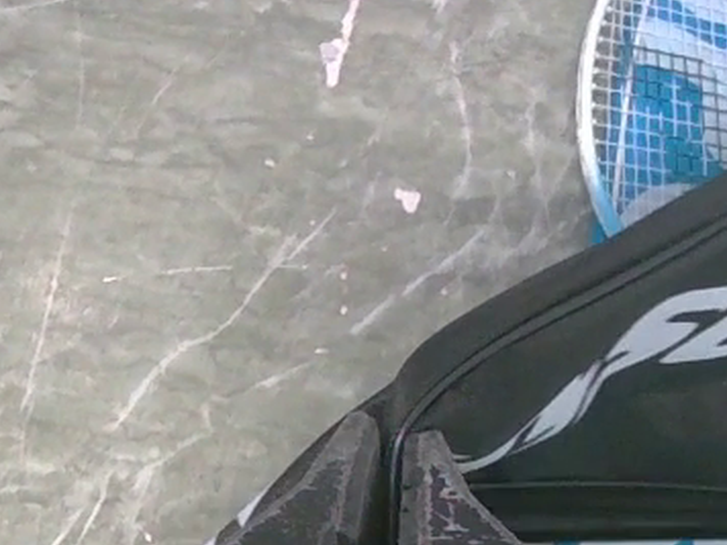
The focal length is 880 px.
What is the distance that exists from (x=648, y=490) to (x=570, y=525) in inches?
1.34

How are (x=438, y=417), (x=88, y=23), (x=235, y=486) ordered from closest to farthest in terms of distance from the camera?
(x=438, y=417), (x=235, y=486), (x=88, y=23)

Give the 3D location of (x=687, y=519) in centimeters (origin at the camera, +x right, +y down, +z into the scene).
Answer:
(12.3, 9.4, 32.1)

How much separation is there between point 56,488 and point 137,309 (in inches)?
3.01

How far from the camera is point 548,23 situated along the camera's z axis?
1.494 ft

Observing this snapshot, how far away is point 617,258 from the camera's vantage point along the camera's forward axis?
0.180 metres

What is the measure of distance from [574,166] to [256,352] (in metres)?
0.180

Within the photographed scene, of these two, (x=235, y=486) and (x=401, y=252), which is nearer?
(x=235, y=486)

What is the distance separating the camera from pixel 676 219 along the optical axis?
0.191m

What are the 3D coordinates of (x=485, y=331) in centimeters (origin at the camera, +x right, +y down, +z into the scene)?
(2.3, 1.1, 16.2)

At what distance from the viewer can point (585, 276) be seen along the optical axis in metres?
0.175

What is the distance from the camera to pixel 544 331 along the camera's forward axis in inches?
6.70

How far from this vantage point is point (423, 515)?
0.096m

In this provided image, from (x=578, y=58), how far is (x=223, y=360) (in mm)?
221

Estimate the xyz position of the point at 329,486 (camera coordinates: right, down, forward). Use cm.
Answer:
(-0.4, 2.6, 10.7)

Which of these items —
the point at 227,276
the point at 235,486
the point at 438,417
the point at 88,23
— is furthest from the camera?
the point at 88,23

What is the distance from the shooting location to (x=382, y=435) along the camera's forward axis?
131mm

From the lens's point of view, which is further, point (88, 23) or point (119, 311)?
point (88, 23)

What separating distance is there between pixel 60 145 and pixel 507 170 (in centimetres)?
19.8

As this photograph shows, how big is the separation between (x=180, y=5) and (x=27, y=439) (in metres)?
0.207

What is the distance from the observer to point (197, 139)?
397 mm

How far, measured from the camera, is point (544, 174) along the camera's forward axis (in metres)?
0.422

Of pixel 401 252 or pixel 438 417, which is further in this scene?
pixel 401 252
